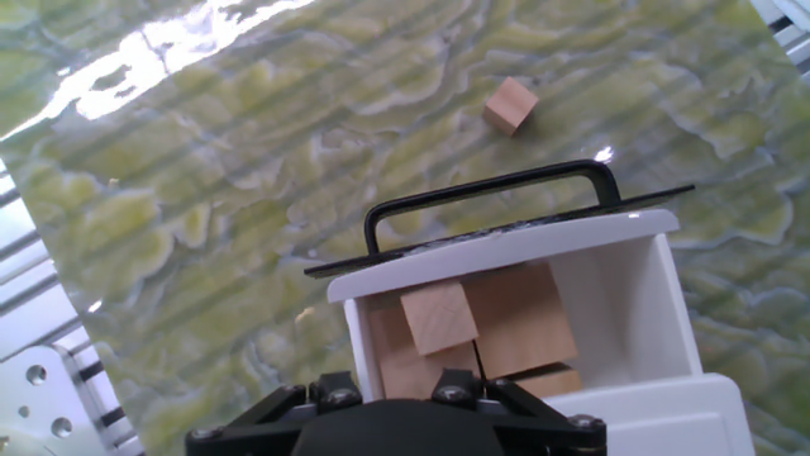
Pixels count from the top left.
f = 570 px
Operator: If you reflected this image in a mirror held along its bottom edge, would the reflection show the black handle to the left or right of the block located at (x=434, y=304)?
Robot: right
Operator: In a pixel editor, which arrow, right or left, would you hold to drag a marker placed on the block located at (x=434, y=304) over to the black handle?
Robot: right
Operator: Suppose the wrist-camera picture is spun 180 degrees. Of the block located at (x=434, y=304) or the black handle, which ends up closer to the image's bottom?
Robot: the black handle
